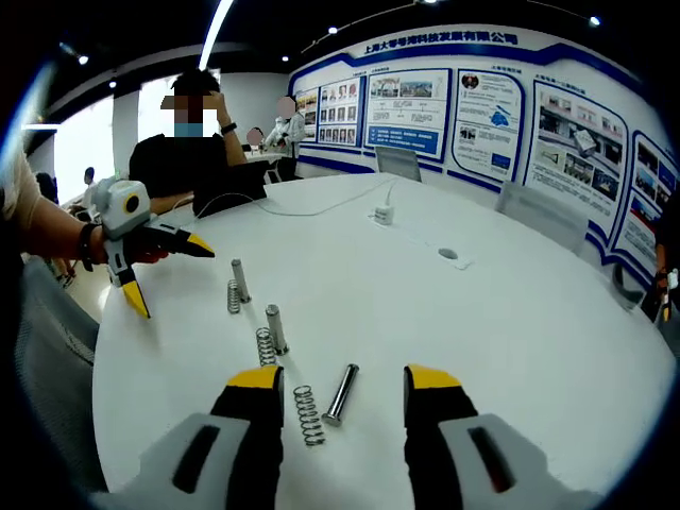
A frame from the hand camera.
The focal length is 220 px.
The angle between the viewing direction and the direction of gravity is 60 deg.
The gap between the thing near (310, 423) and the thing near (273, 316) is 3.9 cm.
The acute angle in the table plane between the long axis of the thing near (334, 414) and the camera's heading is 15 deg.
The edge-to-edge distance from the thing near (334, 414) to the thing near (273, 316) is 6.1 cm.
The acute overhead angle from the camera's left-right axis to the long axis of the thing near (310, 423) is 73 deg.
